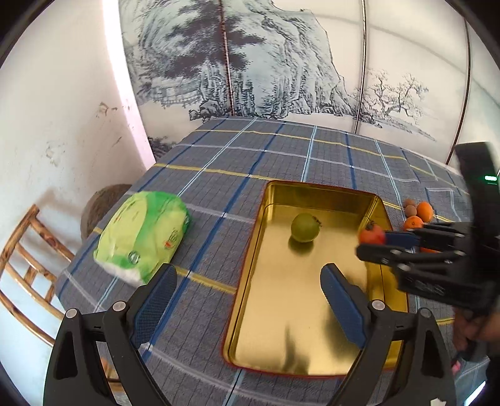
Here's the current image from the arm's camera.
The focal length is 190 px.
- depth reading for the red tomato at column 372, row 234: 0.165 m
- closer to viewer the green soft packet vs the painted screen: the green soft packet
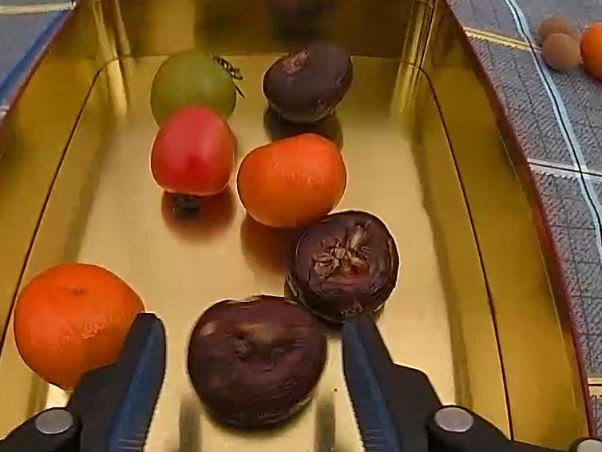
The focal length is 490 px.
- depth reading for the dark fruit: 0.131 m
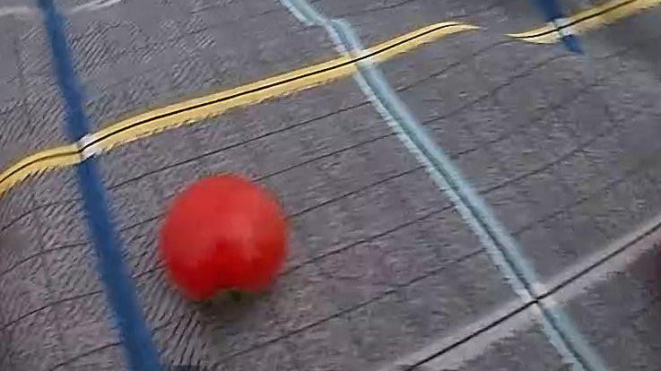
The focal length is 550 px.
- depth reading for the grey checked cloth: 0.194 m
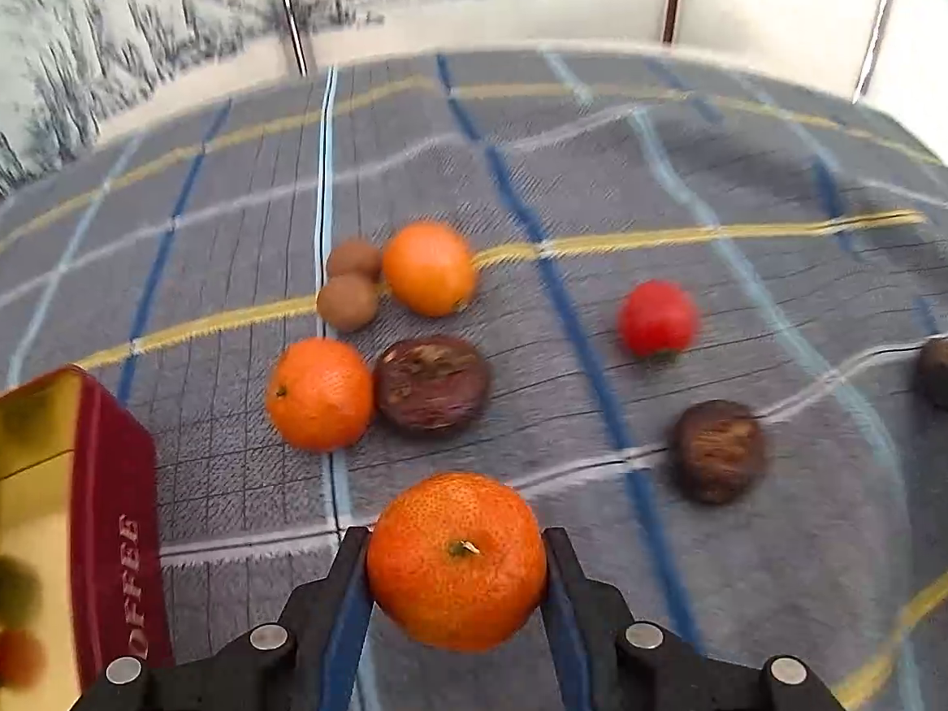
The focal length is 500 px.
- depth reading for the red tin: 0.146 m
